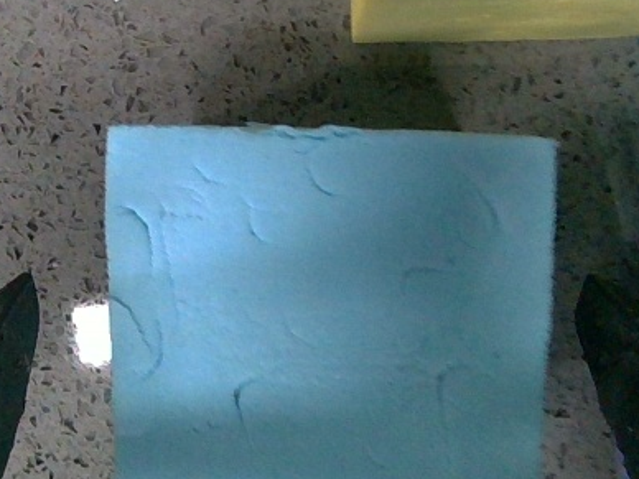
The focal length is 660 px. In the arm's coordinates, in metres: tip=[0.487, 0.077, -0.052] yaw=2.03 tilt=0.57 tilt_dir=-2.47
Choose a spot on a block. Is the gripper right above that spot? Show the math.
Block: at (330, 293)
Spot straight below the gripper: (292, 291)
Error right in the image ~ 0.005 m
Error up in the image ~ 0.004 m
Image right, in the arm's axes = (cos(yaw), sin(yaw)) = (cos(2.03), sin(2.03)) = (-0.443, 0.896)
Image up, in the arm's axes = (-sin(yaw), cos(yaw)) = (-0.896, -0.443)
Move = error right * image right + error up * image up = 0.005 * (-0.443, 0.896) + 0.004 * (-0.896, -0.443) = (-0.006, 0.003) m
New position = tip + move = (0.487, 0.077) + (-0.006, 0.003) = (0.481, 0.080) m
Distance to move = sqrt((-0.006)**2 + 0.003**2) = 0.007 m
Lined up (within 0.02 m)? 0.007 < 0.02, so yes
